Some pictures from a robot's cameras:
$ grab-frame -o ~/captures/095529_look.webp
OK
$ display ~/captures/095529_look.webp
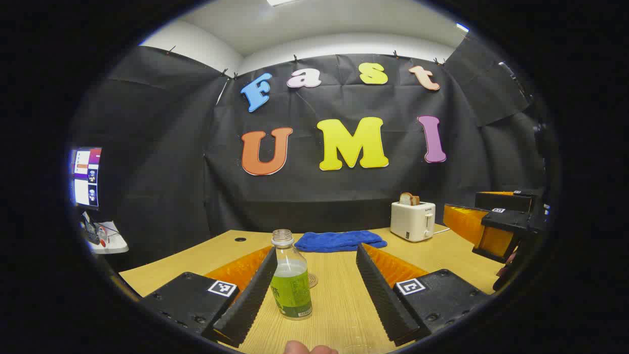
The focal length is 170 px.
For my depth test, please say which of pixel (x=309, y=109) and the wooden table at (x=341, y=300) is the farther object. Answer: Pixel (x=309, y=109)
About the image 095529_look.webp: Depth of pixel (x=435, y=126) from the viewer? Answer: About 69.7 cm
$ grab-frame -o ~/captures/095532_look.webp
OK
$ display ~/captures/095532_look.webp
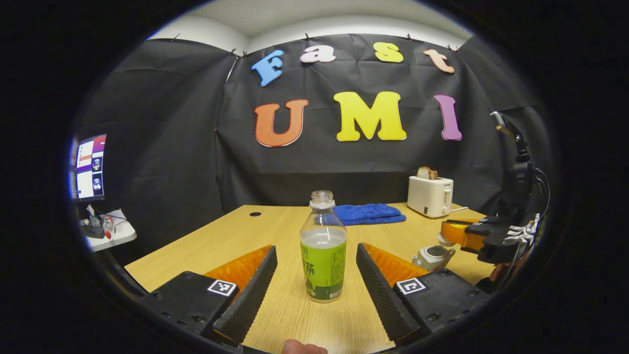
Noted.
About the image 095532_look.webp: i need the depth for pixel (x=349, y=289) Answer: About 20.9 cm
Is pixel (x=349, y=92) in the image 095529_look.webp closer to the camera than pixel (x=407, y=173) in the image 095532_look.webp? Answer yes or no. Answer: No
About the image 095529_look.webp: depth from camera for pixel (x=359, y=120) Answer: About 77.6 cm
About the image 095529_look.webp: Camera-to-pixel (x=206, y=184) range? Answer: About 78.3 cm
